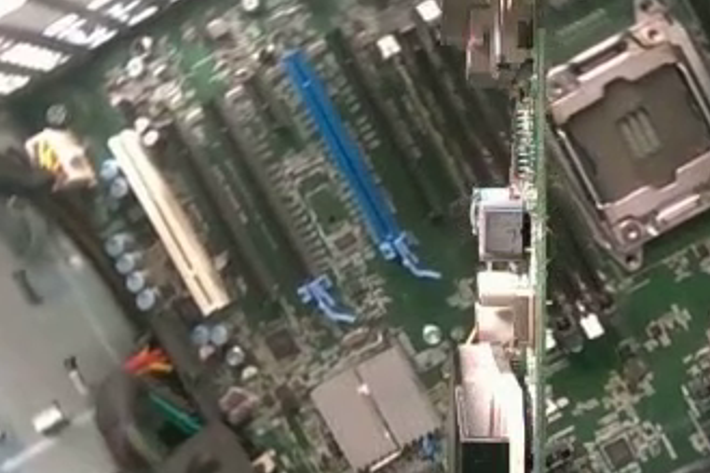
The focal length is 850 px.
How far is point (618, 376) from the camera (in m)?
0.38
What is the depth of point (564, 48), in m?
0.36
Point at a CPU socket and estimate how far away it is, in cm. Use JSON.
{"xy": [652, 143], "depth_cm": 36.6}
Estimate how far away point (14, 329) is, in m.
0.30
